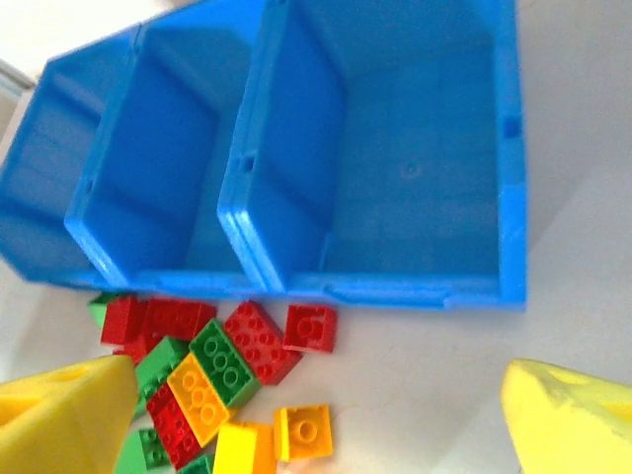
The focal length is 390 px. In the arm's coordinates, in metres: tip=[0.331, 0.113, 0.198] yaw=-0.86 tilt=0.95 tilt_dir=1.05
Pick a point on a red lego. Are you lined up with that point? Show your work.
Red lego: pixel (251, 330)
Spot straight below the gripper: (441, 395)
Offset right in the picture ≈ -0.134 m
Offset up in the picture ≈ 0.047 m
Picture right, in the arm's axes = (cos(yaw), sin(yaw)) = (cos(-0.86), sin(-0.86)) = (0.652, -0.758)
Picture up, in the arm's axes = (-sin(yaw), cos(yaw)) = (0.758, 0.652)
Move = offset right * picture right + offset up * picture up = -0.134 * (0.652, -0.758) + 0.047 * (0.758, 0.652) = (-0.052, 0.132) m
Goal = tip + move = (0.331, 0.113) + (-0.052, 0.132) = (0.279, 0.245) m
Distance to move = sqrt((-0.052)^2 + 0.132^2) = 0.142 m
Lined up (within 0.02 m)? 0.142 >= 0.02, so no
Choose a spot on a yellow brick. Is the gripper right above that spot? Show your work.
Yellow brick: pixel (301, 427)
Spot straight below the gripper: (441, 395)
Offset right in the picture ≈ -0.091 m
Offset up in the picture ≈ -0.020 m
Picture right, in the arm's axes = (cos(yaw), sin(yaw)) = (cos(-0.86), sin(-0.86)) = (0.652, -0.758)
Picture up, in the arm's axes = (-sin(yaw), cos(yaw)) = (0.758, 0.652)
Move = offset right * picture right + offset up * picture up = -0.091 * (0.652, -0.758) + (-0.020) * (0.758, 0.652) = (-0.074, 0.056) m
Goal = tip + move = (0.331, 0.113) + (-0.074, 0.056) = (0.257, 0.169) m
Distance to move = sqrt((-0.074)^2 + 0.056^2) = 0.093 m
Lined up (within 0.02 m)? 0.093 >= 0.02, so no
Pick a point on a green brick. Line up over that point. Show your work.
Green brick: pixel (222, 362)
Spot straight below the gripper: (441, 395)
Offset right in the picture ≈ -0.162 m
Offset up in the picture ≈ 0.025 m
Picture right, in the arm's axes = (cos(yaw), sin(yaw)) = (cos(-0.86), sin(-0.86)) = (0.652, -0.758)
Picture up, in the arm's axes = (-sin(yaw), cos(yaw)) = (0.758, 0.652)
Move = offset right * picture right + offset up * picture up = -0.162 * (0.652, -0.758) + 0.025 * (0.758, 0.652) = (-0.087, 0.139) m
Goal = tip + move = (0.331, 0.113) + (-0.087, 0.139) = (0.244, 0.252) m
Distance to move = sqrt((-0.087)^2 + 0.139^2) = 0.164 m
Lined up already (within 0.02 m)? 0.164 >= 0.02, so no
